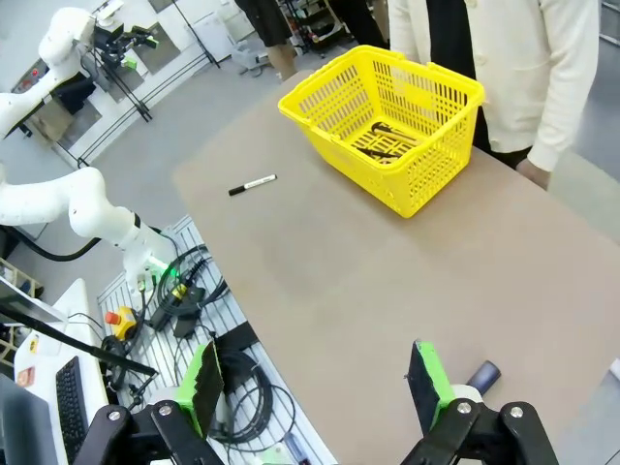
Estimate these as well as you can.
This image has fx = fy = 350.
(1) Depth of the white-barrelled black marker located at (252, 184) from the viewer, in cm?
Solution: 87.6 cm.
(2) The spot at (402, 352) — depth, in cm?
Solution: 53.0 cm.
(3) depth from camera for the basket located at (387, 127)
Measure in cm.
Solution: 80.2 cm.
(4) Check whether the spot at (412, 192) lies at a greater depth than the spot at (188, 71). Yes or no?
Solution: No.
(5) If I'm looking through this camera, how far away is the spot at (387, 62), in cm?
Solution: 67.1 cm.
